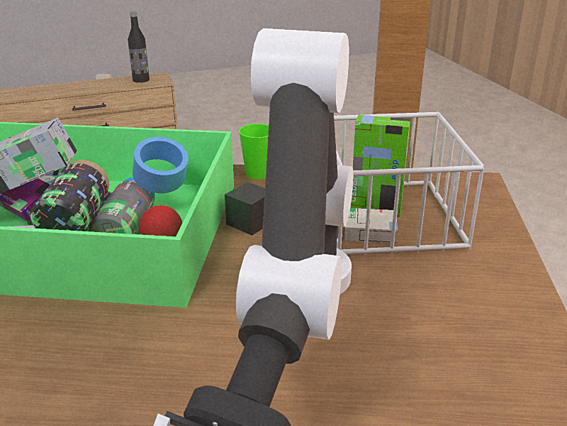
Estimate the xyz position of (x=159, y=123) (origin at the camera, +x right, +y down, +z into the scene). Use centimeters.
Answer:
(-56.3, -40.8, 291.4)

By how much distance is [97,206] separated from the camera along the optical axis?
106.4 cm

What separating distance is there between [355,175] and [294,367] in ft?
1.060

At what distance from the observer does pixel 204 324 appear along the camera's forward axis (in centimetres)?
93.1

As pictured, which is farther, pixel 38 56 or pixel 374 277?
pixel 38 56

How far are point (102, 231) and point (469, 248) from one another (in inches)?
24.56

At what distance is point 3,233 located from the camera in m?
0.936

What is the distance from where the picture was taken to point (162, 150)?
1.192 metres

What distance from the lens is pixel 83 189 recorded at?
1035 millimetres

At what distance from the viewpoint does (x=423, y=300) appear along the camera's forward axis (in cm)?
98.0

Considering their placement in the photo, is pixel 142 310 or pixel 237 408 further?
pixel 142 310

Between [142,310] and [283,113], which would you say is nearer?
[283,113]

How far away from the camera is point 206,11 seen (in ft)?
14.443

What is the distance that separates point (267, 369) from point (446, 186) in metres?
0.698

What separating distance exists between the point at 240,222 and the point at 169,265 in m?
0.244

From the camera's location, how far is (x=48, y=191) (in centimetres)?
101.4

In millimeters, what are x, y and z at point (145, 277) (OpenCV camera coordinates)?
(-204, 96, 947)

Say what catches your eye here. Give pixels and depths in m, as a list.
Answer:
- box (375, 227): 1.113 m
